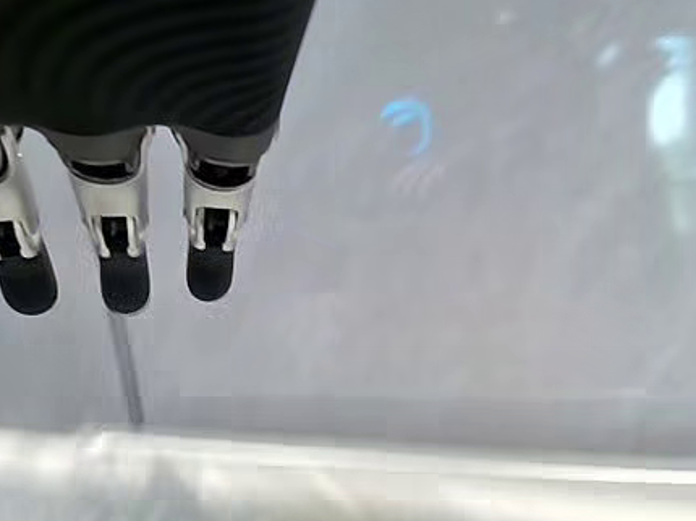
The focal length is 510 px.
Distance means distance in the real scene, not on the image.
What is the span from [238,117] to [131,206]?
4.9 cm

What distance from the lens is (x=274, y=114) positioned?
0.275 feet

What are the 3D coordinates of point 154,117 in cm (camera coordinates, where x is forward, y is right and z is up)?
(6.7, -2.6, 1.9)

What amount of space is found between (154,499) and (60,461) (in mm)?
42

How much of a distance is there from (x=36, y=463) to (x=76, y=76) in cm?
20.2

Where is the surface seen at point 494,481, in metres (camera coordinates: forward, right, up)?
(0.220, 0.062, -0.095)

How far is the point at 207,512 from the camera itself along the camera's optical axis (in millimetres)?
212

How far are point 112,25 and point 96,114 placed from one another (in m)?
0.012

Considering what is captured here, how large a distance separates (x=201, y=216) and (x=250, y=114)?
0.168 feet

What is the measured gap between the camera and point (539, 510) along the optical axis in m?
0.208

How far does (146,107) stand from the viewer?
0.065 m

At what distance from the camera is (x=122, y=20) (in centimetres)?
5.5

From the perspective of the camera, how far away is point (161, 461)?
218mm

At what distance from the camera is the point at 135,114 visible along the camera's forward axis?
65 millimetres

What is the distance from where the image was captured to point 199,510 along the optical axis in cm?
21.1

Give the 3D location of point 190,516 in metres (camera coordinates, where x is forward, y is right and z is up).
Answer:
(0.208, -0.068, -0.110)

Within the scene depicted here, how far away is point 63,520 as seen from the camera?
191mm
